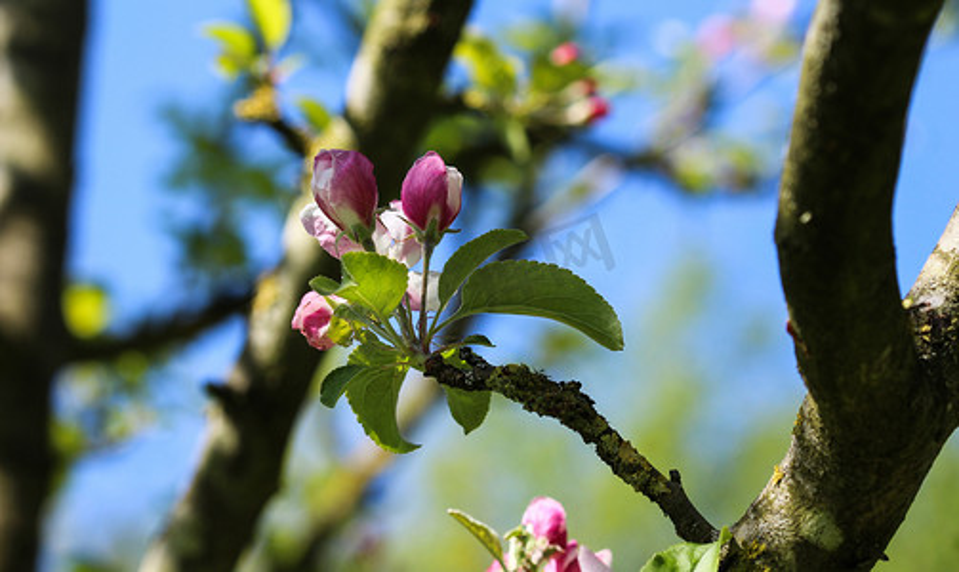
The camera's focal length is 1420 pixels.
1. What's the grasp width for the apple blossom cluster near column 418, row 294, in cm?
8.3cm
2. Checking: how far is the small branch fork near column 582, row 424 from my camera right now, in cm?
34.6cm
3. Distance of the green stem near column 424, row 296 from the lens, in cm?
34.8cm
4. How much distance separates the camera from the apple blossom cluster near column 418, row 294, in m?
0.362m
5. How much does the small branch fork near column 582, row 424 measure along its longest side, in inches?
3.2in
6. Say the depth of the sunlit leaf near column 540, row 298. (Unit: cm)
34.1cm
